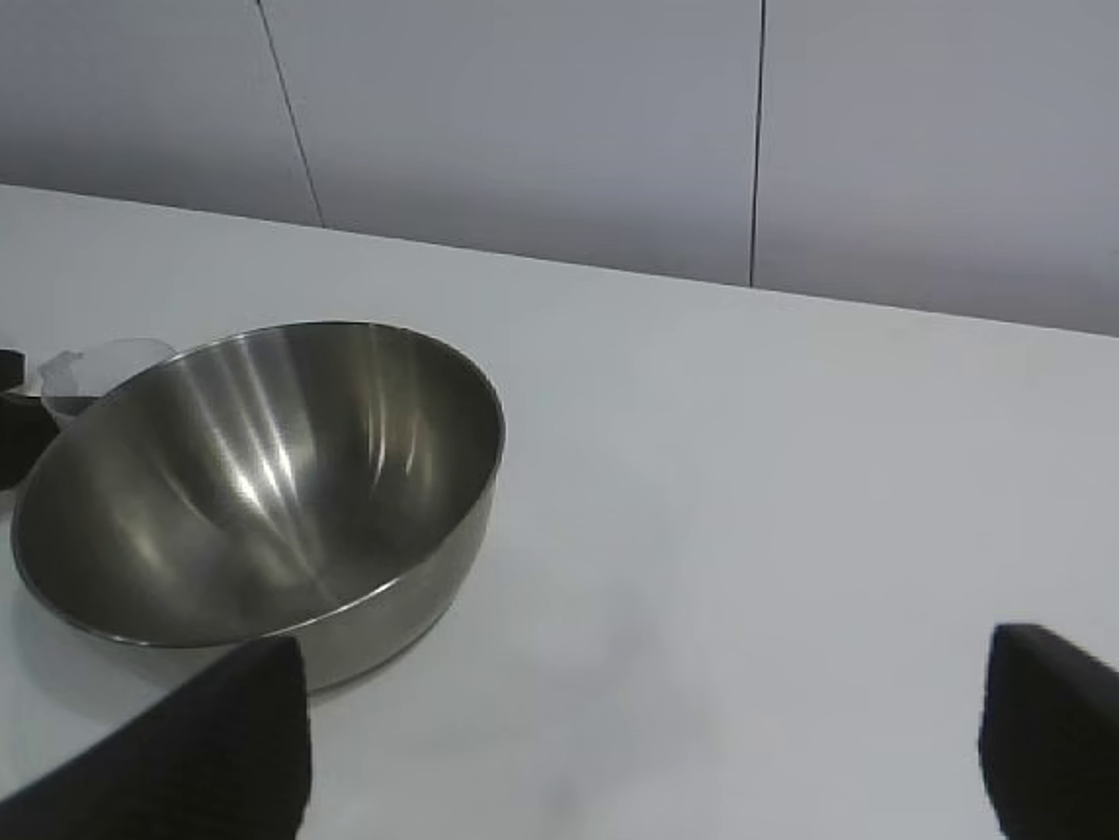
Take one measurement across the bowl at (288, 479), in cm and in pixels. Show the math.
Physical size ≈ 20.3 cm
Edges: (60, 436), (481, 539)
Size in pixels = √((481 - 60)² + (539 - 436)²) = 433 px
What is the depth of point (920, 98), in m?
0.656
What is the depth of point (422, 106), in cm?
76.6
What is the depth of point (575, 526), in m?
0.543
